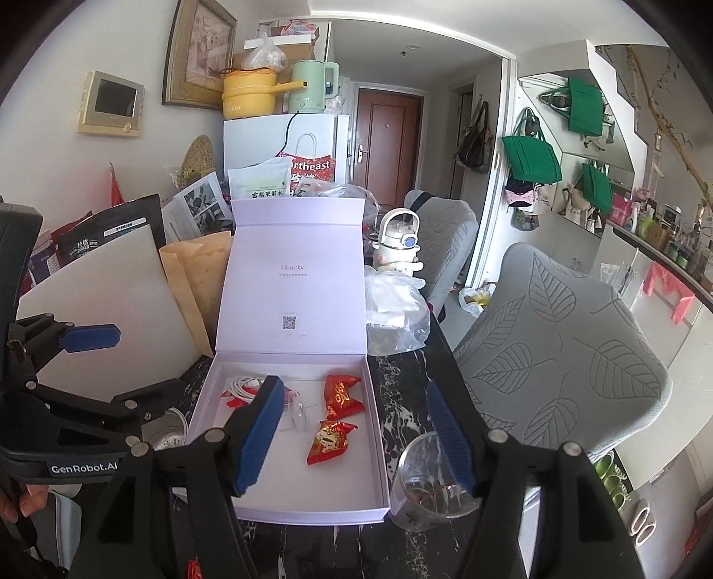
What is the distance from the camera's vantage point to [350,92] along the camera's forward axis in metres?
2.863

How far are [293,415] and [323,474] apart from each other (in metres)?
0.096

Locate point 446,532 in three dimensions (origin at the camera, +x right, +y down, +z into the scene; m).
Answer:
(0.104, 0.254, 0.220)

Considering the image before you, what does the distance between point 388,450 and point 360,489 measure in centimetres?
6.9

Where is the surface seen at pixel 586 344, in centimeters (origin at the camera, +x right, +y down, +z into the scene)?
(38.2, 6.0, 32.9)

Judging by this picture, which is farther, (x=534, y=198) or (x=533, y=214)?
(x=533, y=214)

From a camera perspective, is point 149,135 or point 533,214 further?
point 533,214

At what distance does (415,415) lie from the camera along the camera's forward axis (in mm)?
368

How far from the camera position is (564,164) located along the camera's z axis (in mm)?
1488

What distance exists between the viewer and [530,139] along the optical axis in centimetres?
129.3

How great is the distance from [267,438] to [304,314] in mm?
309

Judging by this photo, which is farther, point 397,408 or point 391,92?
point 391,92

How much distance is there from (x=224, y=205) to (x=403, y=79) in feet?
10.833

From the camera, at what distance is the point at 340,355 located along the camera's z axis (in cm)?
38.2

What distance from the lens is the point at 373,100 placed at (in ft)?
9.886

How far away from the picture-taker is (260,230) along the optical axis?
0.438 meters

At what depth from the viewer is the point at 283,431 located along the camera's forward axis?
12.86 inches
